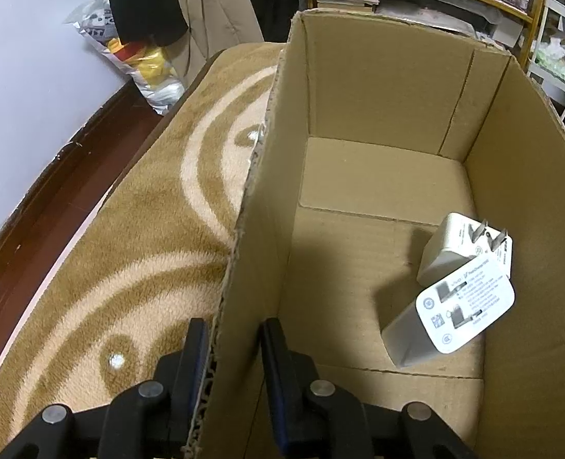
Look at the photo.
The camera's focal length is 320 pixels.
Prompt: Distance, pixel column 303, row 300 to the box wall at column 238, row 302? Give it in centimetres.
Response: 9.8 cm

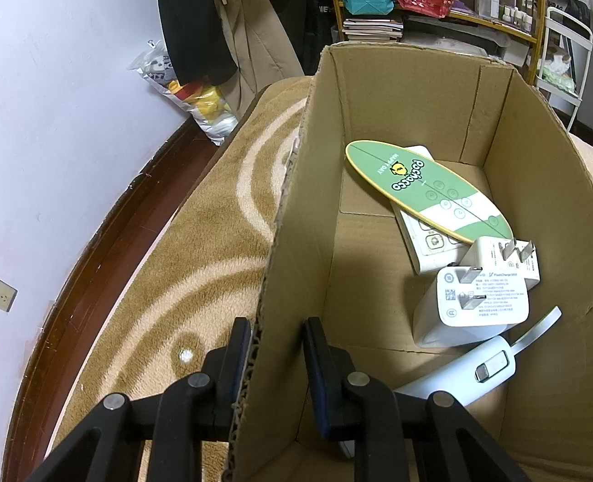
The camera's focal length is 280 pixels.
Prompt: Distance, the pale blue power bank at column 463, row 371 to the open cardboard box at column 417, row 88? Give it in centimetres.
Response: 18.7 cm

